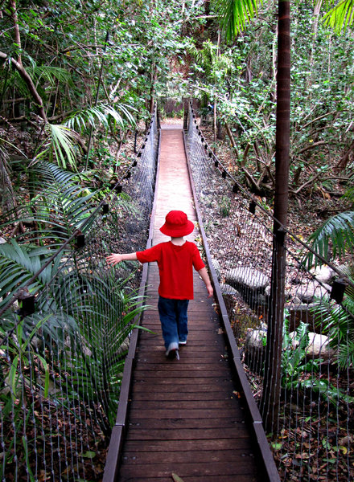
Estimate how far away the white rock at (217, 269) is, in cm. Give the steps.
Endpoints: (212, 258), (219, 281)
True size: about 30.2 cm
Size in the image = sqrt((219 - 212)^2 + (281 - 258)^2) = 24 px
Focal length: about 350 px
Depth = focal length * true size / size in the image = 350 * 30.2 / 24 = 440.4 cm
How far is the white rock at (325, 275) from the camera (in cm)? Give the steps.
Endpoints: (316, 266), (330, 279)
True size: about 28.9 cm
Size in the image = sqrt((330 - 316)^2 + (279 - 266)^2) = 19 px
Depth = focal length * true size / size in the image = 350 * 28.9 / 19 = 532.4 cm
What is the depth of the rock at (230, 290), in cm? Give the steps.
Endpoints: (221, 291), (238, 292)
True size: about 20.0 cm
Size in the image = sqrt((238 - 221)^2 + (292 - 291)^2) = 17 px
Depth = focal length * true size / size in the image = 350 * 20.0 / 17 = 411.8 cm
